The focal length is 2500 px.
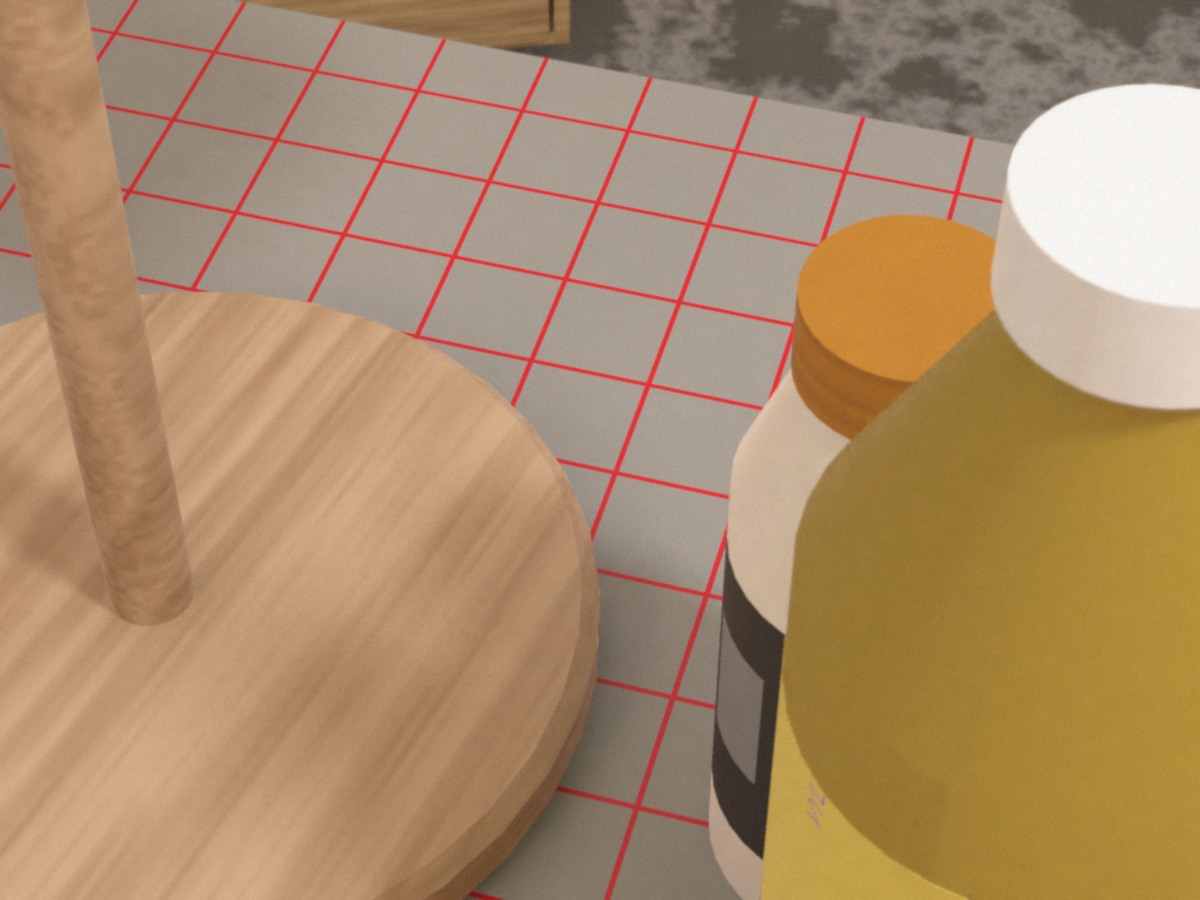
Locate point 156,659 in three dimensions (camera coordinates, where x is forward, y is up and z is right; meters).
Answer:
(0.406, -0.034, -0.072)

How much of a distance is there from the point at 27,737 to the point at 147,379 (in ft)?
0.21

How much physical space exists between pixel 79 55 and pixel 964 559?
145mm

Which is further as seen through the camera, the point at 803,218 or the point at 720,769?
the point at 803,218

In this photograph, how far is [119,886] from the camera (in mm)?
377

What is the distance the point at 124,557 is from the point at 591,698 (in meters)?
0.08

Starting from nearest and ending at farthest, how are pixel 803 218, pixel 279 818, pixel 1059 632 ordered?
pixel 1059 632 < pixel 279 818 < pixel 803 218

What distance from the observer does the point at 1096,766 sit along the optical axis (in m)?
0.25

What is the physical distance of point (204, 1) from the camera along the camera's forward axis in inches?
21.36

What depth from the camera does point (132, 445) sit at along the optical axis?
0.38 metres

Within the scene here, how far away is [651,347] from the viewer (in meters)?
0.47

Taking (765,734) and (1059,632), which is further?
(765,734)

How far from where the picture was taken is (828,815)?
274 millimetres

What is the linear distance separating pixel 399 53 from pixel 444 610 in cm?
16.3

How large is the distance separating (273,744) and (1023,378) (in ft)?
0.62

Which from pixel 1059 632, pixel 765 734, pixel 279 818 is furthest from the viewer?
pixel 279 818

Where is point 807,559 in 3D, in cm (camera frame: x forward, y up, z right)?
(26.7, -1.2, 2.2)

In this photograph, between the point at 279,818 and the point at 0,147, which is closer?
the point at 279,818

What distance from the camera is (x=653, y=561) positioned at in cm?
43.8

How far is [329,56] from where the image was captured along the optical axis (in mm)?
530

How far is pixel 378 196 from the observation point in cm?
50.1

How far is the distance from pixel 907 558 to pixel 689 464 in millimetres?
203

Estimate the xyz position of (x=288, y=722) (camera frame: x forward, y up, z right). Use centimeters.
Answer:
(39.7, -4.3, -4.9)
